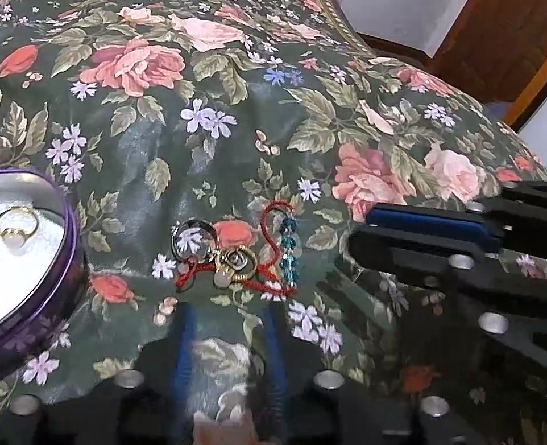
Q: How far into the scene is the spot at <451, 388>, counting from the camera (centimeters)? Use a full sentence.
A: The spot at <451, 388> appears at a camera distance of 15.7 centimeters.
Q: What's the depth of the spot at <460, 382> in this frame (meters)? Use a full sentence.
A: The estimated depth of the spot at <460, 382> from the camera is 0.157 meters.
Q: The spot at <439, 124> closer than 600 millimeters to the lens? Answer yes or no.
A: yes
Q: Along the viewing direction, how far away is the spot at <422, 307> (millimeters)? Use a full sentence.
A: The estimated depth of the spot at <422, 307> from the camera is 183 millimeters.
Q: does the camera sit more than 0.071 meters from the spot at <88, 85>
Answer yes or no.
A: yes
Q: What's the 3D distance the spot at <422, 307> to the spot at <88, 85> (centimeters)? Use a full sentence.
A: The actual distance between the spot at <422, 307> and the spot at <88, 85> is close to 22.2 centimeters.
